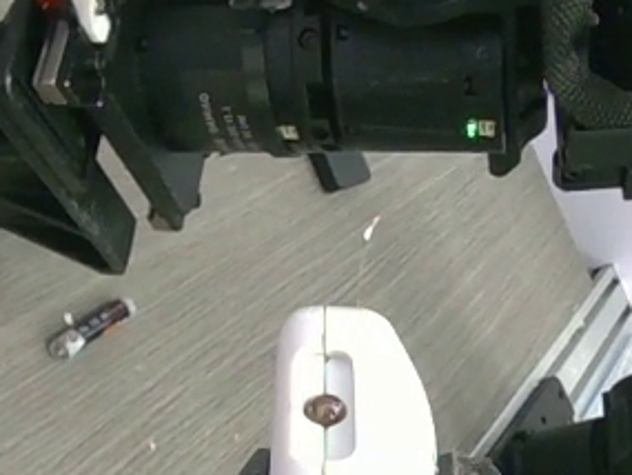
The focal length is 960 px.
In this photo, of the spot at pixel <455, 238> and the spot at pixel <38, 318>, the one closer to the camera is the spot at pixel <38, 318>.
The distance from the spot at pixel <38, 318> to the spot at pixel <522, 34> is 22.2 cm.
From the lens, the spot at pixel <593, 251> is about 85.6 cm away.
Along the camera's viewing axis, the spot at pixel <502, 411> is 63.5 cm out.
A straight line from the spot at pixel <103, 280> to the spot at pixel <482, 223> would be 35.7 cm long.
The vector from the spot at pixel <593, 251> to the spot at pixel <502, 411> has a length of 27.5 cm.
